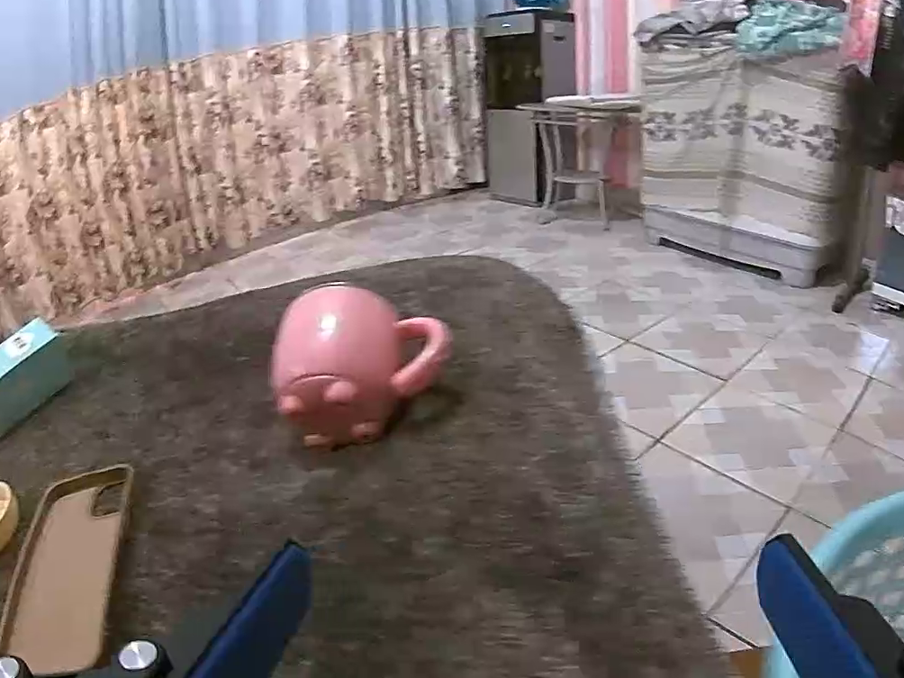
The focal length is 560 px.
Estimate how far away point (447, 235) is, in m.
2.361
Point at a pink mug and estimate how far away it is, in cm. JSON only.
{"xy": [340, 382], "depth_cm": 27.2}
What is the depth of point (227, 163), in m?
2.116
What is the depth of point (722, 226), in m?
1.892
